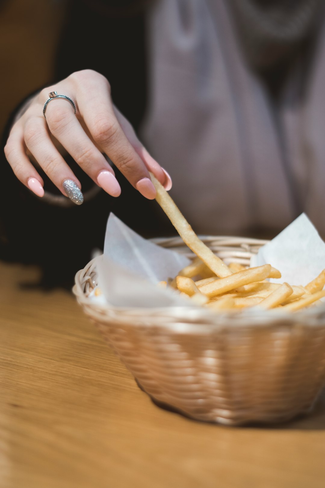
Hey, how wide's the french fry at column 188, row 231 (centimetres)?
0.8

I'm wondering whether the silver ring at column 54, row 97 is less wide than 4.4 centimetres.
Yes.

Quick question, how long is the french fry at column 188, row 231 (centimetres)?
7.9

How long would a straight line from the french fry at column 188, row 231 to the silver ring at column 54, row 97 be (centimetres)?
12.5

